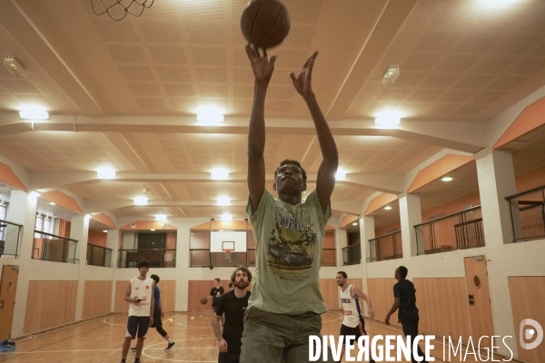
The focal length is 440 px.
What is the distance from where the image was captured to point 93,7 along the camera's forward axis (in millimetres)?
5543

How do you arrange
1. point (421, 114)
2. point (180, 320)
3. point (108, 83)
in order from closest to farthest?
point (108, 83) → point (421, 114) → point (180, 320)

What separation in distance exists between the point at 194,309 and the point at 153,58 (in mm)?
17120

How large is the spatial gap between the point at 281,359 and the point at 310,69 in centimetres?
147

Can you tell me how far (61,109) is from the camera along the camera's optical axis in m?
8.70

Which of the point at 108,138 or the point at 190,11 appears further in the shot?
the point at 108,138

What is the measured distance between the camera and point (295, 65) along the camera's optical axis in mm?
6965

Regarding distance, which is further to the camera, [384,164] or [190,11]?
[384,164]

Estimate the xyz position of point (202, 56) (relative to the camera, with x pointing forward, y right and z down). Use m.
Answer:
(6.72, -1.07, -1.90)

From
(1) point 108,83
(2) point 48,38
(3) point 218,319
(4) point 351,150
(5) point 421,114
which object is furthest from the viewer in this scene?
(4) point 351,150

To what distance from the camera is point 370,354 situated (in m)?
7.17

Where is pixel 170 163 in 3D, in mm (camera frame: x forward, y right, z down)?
(12562, -2905, -504)

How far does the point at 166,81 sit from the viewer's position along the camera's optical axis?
7504 mm

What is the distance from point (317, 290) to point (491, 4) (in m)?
5.12

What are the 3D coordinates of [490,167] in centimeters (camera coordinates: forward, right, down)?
(952, 469, -30)

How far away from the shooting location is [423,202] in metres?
16.2

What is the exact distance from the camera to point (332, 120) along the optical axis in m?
9.07

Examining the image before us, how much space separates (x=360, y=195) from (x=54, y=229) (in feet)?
45.0

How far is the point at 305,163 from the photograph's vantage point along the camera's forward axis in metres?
12.2

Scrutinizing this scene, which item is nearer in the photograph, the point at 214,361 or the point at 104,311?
the point at 214,361

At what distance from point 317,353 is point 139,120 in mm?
7731

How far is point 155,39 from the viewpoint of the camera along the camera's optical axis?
20.7 feet

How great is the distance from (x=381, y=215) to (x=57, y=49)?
50.0ft
